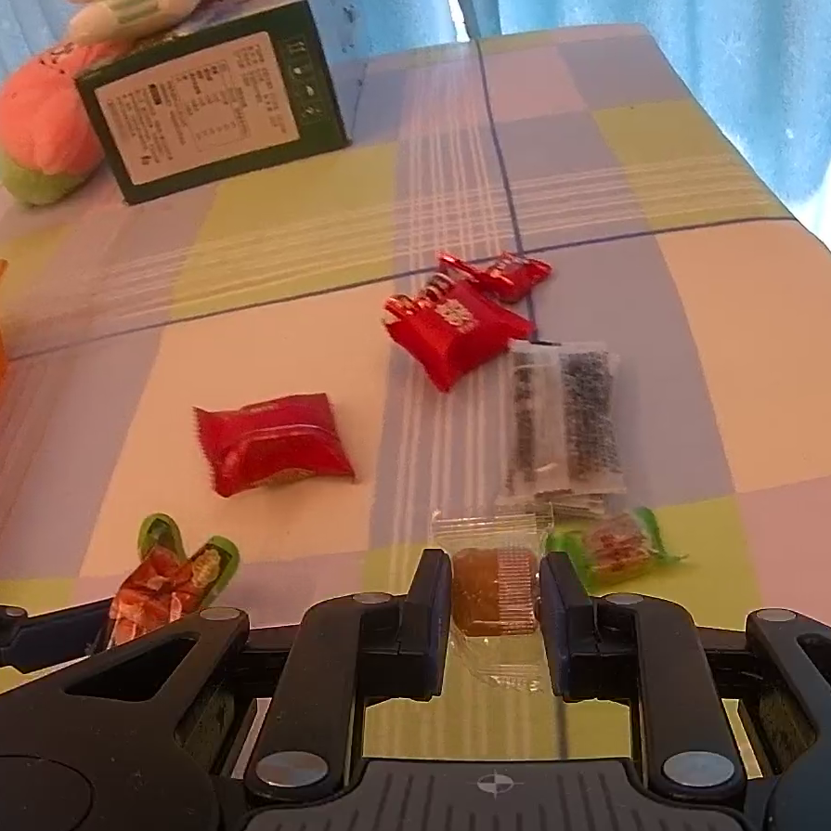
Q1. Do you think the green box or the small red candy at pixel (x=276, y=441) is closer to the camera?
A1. the small red candy

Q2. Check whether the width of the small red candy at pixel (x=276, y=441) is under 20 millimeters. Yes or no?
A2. no

